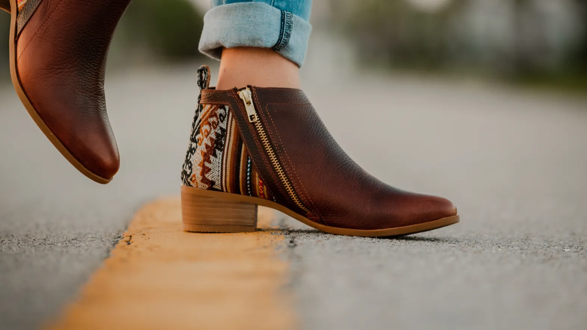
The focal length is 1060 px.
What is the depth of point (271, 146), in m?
1.007
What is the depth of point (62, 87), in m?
0.980
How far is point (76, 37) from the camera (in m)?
0.992
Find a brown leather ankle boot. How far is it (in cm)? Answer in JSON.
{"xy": [60, 22], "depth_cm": 98.5}
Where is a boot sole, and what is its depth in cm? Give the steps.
Position in the image: (246, 216)
Edges: (183, 207), (456, 223)
Span in the image = √((456 - 183)² + (223 - 207)²) = 273 px
Real span ≈ 26.6 cm
Distance = focal length · real span / span in the image = 1060 · 26.6 / 273 = 103.3 cm
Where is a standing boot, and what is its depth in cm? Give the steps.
Position in the image: (287, 170)
Edges: (190, 137), (454, 222)
Span in the image = √((454 - 190)² + (222 - 137)²) = 277 px
Real span ≈ 26.5 cm
Distance = focal length · real span / span in the image = 1060 · 26.5 / 277 = 101.4 cm
